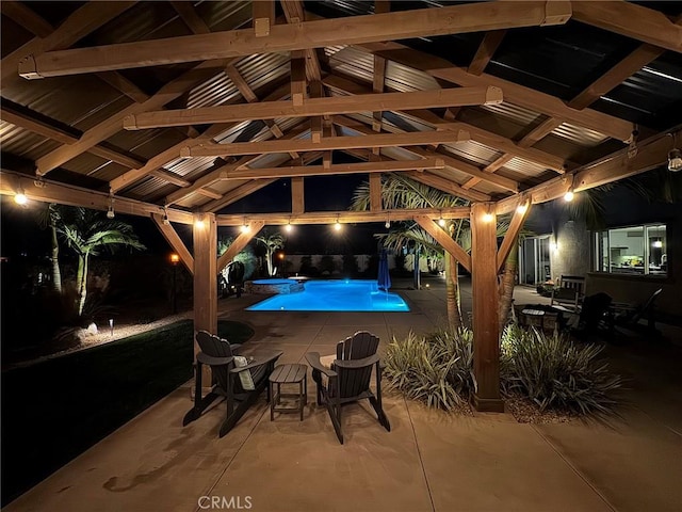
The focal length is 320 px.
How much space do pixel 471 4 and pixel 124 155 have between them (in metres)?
3.28

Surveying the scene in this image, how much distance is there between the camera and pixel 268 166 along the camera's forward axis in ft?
16.0

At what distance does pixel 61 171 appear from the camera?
3.13m

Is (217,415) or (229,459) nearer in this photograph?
(229,459)

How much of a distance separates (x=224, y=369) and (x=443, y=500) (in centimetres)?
250

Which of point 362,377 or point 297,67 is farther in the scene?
point 362,377

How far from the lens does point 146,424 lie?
3527 millimetres

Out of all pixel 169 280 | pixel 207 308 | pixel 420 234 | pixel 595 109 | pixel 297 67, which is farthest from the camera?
pixel 169 280

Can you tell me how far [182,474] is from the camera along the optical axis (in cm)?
269

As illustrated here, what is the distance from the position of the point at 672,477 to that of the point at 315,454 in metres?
2.98

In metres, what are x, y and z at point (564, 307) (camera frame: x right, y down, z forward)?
(6.49, 1.50, 9.21)

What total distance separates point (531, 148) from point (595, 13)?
152 centimetres

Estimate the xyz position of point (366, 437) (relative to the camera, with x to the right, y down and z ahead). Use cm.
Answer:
(26, 185, 323)

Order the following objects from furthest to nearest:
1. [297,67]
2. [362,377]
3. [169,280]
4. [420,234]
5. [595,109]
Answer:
1. [169,280]
2. [420,234]
3. [362,377]
4. [297,67]
5. [595,109]

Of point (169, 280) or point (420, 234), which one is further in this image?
point (169, 280)

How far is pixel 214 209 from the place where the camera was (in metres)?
4.82

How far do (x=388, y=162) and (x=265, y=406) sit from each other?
341cm

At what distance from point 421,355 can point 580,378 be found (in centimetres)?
189

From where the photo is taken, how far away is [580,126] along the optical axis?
229 cm

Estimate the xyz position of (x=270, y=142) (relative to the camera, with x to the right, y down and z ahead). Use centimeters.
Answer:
(-72, -116, 324)

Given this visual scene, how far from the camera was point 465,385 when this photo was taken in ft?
13.6

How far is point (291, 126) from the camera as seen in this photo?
13.9 ft

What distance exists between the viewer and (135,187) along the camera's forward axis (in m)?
3.93
